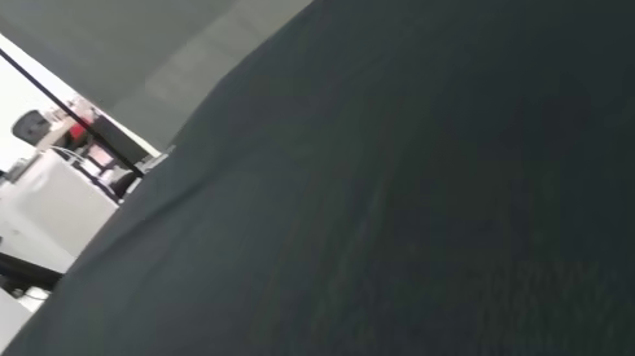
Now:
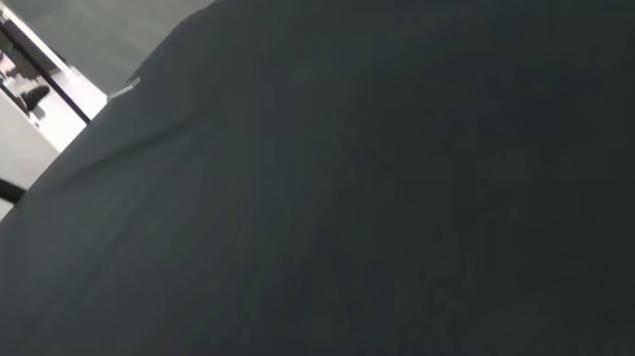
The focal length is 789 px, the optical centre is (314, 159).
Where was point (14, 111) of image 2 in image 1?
[103, 200]
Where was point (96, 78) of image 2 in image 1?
hidden
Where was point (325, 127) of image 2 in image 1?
[323, 161]
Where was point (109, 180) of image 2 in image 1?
[128, 254]
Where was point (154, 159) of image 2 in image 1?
[169, 225]
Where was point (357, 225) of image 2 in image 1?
[339, 271]
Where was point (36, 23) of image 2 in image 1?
[115, 112]
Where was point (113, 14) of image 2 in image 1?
[184, 93]
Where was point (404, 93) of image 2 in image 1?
[404, 108]
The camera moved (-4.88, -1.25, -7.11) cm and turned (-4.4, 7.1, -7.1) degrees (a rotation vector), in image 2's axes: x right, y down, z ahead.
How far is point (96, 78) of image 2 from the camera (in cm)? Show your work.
In image 1: hidden, so can't triangulate
Depth ≈ 297.9 cm
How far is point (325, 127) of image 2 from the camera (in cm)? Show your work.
In image 1: (323, 161)
Lens distortion: small
With the camera's turn undone = (323, 161) rotated by (4.4, -7.1, 7.1) degrees = (228, 95)
Shift in x = 228 − 325 = -97 px
Pixels from centre = 228 − 314 = -86 px
Depth = (focal length × move right − pixels from centre × move ahead) ÷ shift = (789 × (-4.88) − (-86) × (-7.11)) ÷ (-97) = (-3850.32 − 611.46) ÷ (-97) = -4461.78 ÷ (-97) = 46.0 cm
